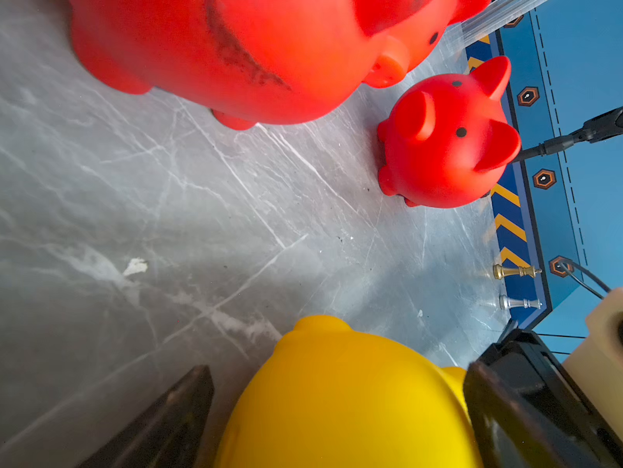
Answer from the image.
Do you know how far the fingertips are from the yellow plastic piggy bank? (in centimeters) Round it.
=> 2
